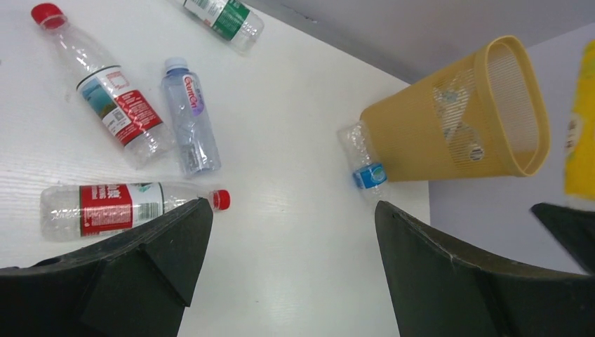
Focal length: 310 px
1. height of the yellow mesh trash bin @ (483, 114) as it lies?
I'd say 30.1 centimeters.
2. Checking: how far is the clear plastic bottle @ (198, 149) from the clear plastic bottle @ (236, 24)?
I'd say 22.8 centimeters.
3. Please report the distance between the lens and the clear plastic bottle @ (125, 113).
It's 38.6 centimeters away.
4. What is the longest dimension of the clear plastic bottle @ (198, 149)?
It's about 17.4 centimeters long.
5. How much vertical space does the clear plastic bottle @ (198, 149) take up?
It stands 5.6 centimeters high.
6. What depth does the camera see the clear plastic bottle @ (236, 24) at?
Close to 51.0 centimeters.
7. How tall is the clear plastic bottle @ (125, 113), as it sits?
I'd say 6.3 centimeters.
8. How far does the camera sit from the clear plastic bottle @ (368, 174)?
65.5 centimeters from the camera.
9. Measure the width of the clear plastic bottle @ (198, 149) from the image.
Approximately 5.1 centimeters.
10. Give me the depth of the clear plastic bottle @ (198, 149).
It's about 45.2 centimeters away.
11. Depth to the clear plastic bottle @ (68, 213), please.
That's 33.8 centimeters.
